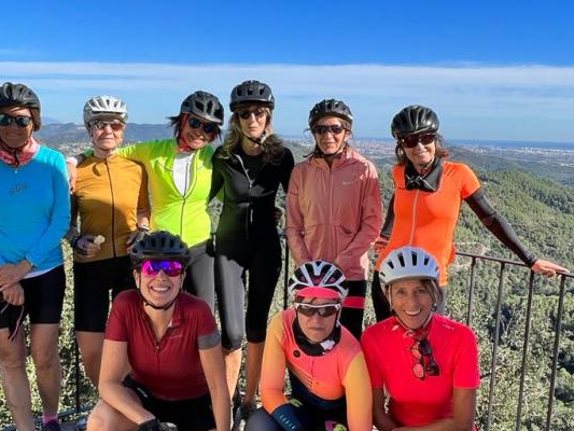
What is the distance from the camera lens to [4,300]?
3653mm

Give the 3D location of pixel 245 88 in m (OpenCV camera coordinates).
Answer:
(-0.34, -1.02, 4.32)

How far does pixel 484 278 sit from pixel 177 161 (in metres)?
73.0

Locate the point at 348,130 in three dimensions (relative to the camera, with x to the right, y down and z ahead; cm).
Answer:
(49, -68, 429)

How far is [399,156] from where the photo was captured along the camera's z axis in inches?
169

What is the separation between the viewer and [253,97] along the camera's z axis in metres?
4.25

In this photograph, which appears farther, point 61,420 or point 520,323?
point 520,323

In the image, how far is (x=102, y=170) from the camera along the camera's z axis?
13.7 feet

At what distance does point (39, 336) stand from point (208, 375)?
1.36m

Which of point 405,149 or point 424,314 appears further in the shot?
point 405,149

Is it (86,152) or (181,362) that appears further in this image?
(86,152)

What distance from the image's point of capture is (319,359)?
3264 mm

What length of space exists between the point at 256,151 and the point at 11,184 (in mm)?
1822

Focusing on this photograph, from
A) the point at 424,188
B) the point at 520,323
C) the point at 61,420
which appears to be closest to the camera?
the point at 424,188

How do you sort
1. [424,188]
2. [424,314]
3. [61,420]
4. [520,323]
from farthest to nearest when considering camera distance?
[520,323]
[61,420]
[424,188]
[424,314]

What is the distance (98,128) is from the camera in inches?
164

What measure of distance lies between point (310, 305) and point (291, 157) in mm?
1670

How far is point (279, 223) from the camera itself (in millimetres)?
4710

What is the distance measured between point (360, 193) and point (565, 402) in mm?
46524

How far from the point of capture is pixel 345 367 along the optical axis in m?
3.17

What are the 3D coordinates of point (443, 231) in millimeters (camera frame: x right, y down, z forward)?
(1164, 116, 4015)

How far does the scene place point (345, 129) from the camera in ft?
13.9

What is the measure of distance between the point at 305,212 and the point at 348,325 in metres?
0.94
